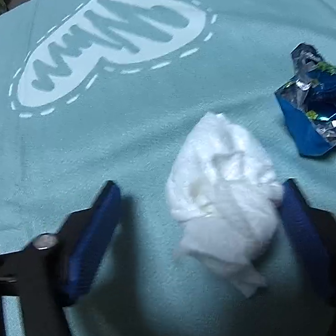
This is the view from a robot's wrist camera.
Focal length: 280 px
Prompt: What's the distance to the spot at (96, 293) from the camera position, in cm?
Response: 11.8

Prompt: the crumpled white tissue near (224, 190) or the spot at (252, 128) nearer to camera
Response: crumpled white tissue near (224, 190)

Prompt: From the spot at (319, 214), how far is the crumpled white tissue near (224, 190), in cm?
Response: 3.6

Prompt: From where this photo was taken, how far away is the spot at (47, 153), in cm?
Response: 15.7

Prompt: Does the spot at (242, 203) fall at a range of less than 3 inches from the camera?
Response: no

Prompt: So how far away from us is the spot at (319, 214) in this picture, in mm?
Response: 87

